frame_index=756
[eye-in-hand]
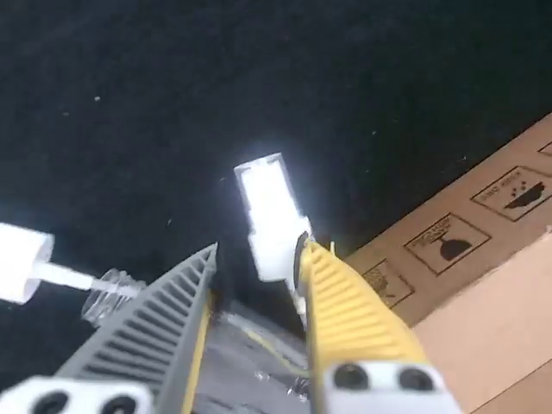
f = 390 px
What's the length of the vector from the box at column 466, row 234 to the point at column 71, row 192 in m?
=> 0.138 metres or so.
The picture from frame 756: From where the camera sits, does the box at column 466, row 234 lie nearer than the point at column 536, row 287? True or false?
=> True
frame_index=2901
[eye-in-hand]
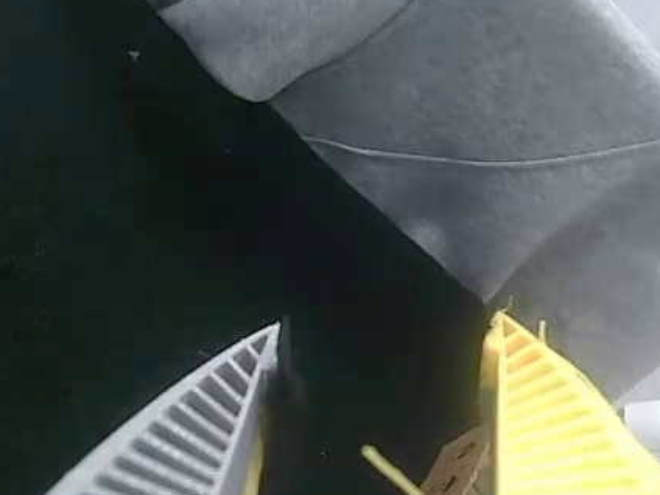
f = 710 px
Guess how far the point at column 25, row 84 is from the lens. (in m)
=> 0.348 metres, roughly.
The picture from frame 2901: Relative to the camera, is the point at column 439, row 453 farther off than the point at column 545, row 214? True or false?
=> False
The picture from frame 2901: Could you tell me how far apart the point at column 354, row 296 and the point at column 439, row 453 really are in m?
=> Close to 0.100 metres.
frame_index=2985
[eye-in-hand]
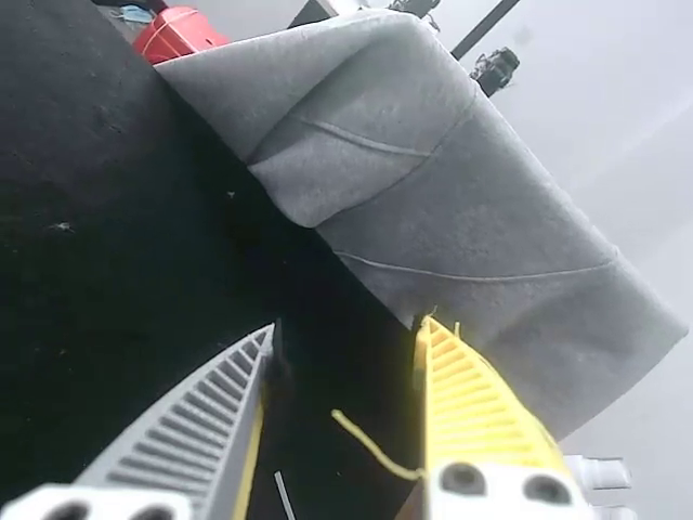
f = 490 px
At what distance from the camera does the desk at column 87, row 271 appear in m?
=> Looks like 0.293 metres.
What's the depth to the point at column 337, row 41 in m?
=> Its depth is about 0.359 metres.
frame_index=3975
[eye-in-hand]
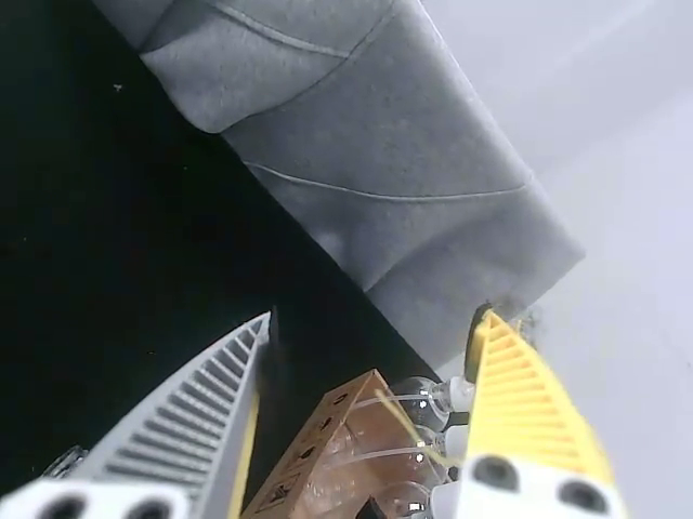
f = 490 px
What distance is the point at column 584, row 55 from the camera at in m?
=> 1.127 metres or so.
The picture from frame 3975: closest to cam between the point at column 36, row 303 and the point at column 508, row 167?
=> the point at column 36, row 303
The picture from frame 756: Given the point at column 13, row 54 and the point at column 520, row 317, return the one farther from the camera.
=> The point at column 520, row 317 is the farther one.
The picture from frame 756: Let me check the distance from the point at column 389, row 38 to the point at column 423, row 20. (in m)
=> My estimate is 0.014 metres.
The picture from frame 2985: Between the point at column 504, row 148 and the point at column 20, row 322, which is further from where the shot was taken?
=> Farther: the point at column 504, row 148
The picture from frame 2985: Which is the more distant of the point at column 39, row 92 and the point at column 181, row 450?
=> That's the point at column 39, row 92.
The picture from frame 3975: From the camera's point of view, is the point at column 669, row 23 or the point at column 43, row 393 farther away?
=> Looks like the point at column 669, row 23.
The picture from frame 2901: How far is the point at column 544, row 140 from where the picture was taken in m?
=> Maybe 0.415 metres.
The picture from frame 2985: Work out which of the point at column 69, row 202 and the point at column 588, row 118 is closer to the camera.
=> The point at column 69, row 202 is closer.
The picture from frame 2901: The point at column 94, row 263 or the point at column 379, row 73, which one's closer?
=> That's the point at column 94, row 263.
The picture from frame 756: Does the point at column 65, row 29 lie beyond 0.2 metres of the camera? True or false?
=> False
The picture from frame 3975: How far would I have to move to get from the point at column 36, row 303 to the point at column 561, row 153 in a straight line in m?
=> About 1.090 metres, straight-line.
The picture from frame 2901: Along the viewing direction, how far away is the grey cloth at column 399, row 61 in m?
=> Close to 0.402 metres.
